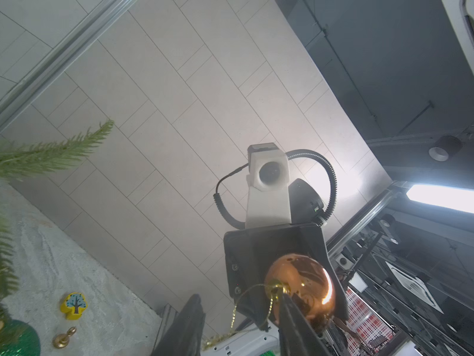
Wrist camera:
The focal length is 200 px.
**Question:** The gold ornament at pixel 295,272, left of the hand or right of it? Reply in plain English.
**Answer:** To center on the gold ornament at pixel 295,272, the arm must translate right.

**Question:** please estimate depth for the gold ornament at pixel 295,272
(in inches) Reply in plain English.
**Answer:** The range from the camera to the gold ornament at pixel 295,272 is 5.0 inches.

